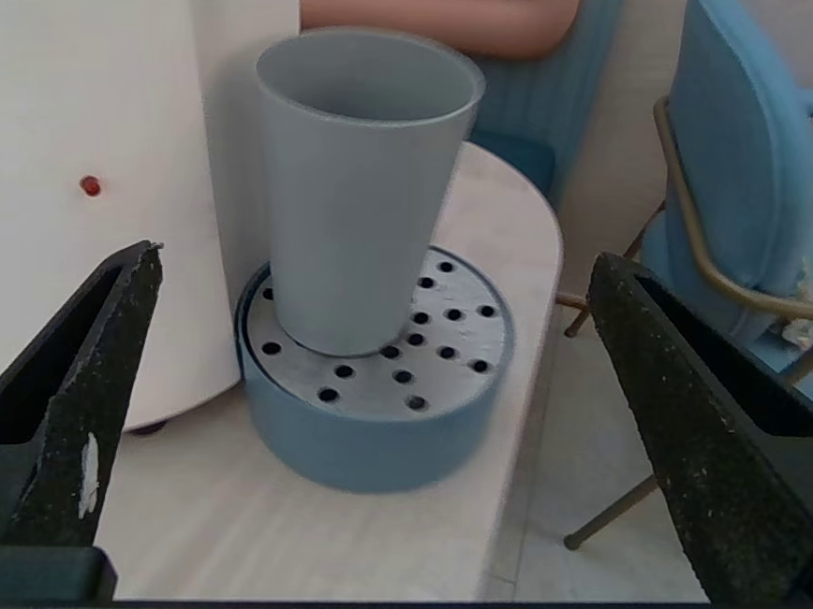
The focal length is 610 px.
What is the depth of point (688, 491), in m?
0.091
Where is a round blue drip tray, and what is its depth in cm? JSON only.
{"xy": [375, 392], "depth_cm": 25.5}
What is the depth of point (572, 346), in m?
1.329
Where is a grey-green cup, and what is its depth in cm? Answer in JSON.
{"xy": [352, 195], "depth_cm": 21.3}
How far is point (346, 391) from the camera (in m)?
0.256
